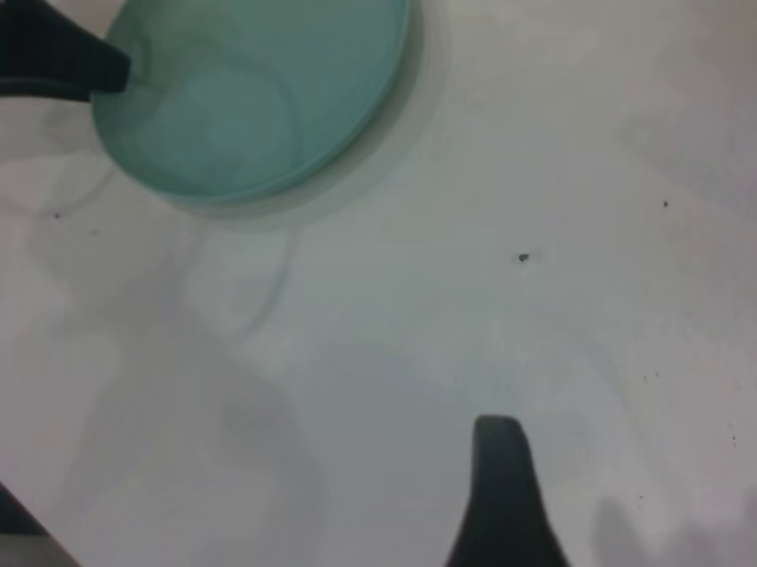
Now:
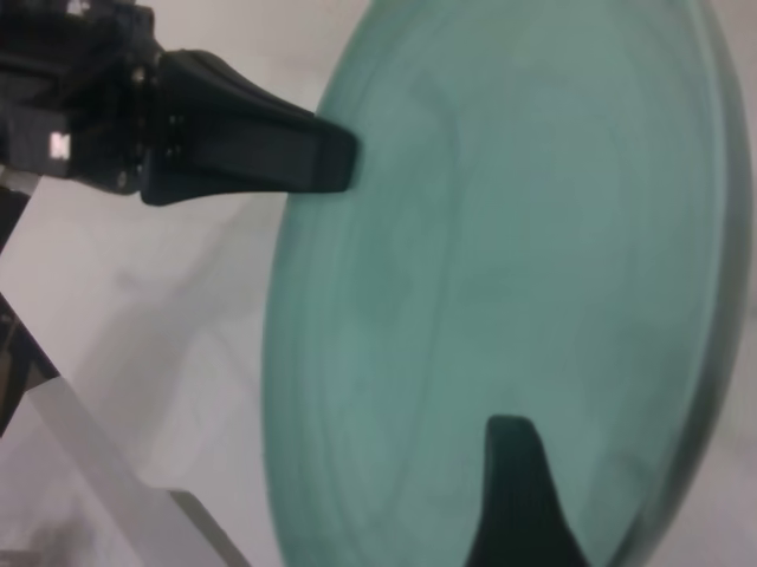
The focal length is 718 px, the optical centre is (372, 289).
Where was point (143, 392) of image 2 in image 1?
out of view
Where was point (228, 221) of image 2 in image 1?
[16, 141]
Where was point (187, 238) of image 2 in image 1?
out of view
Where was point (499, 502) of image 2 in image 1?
on the gripper
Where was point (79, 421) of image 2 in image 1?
out of view
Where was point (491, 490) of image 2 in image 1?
on the gripper
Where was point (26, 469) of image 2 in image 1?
out of view
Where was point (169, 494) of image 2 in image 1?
out of view
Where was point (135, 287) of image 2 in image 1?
out of view
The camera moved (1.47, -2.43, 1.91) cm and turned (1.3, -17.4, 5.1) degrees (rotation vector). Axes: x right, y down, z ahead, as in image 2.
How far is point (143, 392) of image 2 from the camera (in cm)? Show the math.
Same point in image 1: out of view, so can't triangulate
Depth by eye ~ 52.7 cm
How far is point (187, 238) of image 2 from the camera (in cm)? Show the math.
Same point in image 1: out of view, so can't triangulate
Depth by eye ~ 55.7 cm
